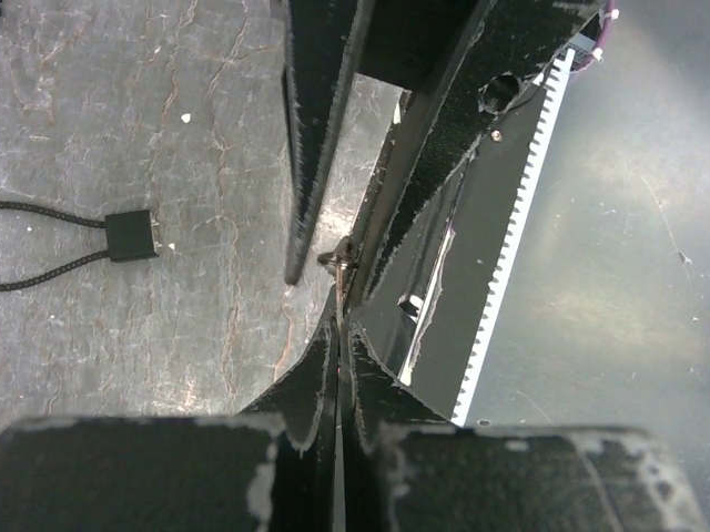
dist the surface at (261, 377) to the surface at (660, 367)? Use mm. about 369 mm
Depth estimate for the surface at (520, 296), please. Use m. about 0.420 m
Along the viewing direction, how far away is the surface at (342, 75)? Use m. about 0.113 m
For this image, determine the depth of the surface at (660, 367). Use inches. about 17.8 in
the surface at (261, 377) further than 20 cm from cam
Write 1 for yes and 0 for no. 1
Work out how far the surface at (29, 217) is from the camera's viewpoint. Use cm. about 33.2 cm
